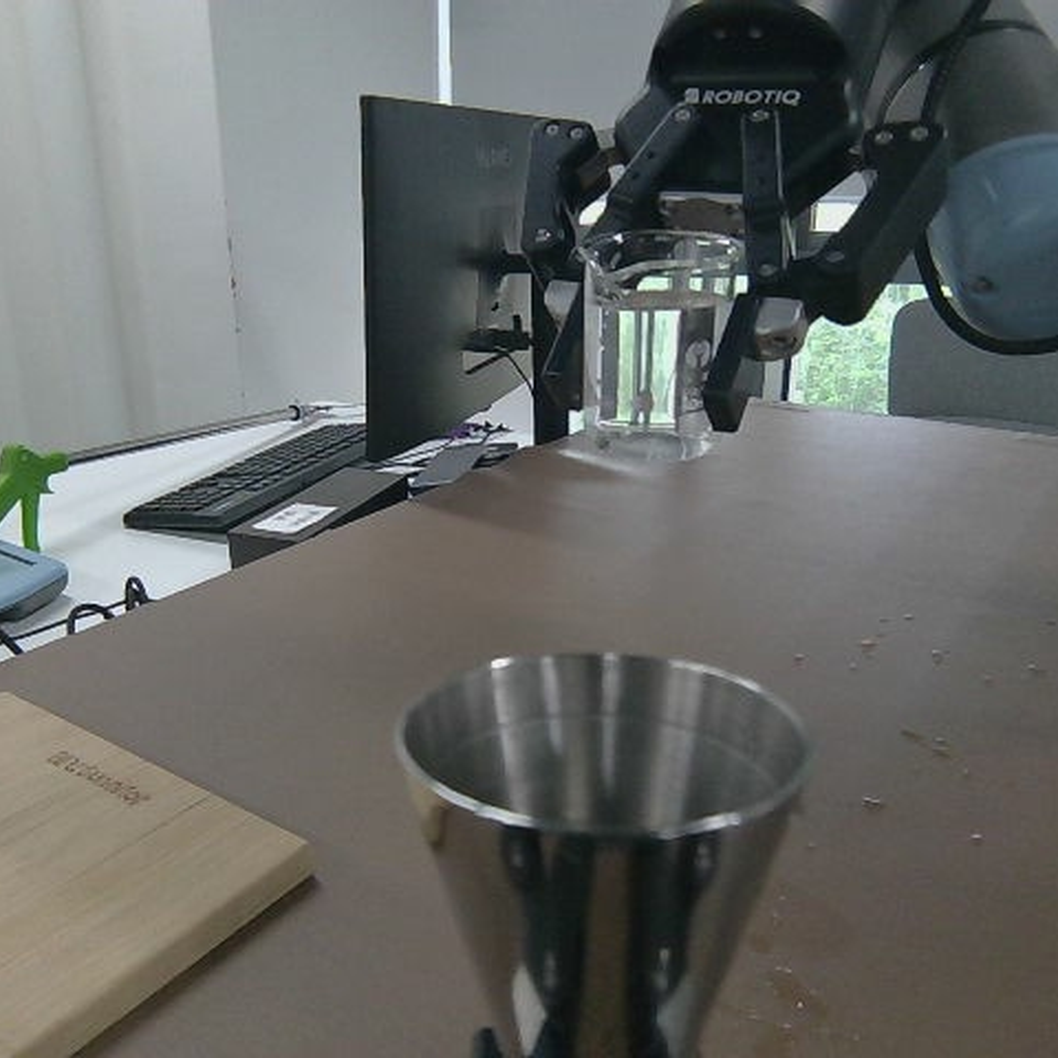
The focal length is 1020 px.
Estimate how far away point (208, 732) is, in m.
0.559
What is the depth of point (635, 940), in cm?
20.7
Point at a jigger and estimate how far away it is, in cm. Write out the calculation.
Position in the image: (560, 836)
Endpoints: (435, 856), (770, 856)
Size in pixels = 770 - 435 = 335 px
Real size ≈ 6.9 cm
Distance from the camera = focal length × real size / size in pixels = 1020 × 6.9 / 335 = 21.0 cm
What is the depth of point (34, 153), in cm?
238.7
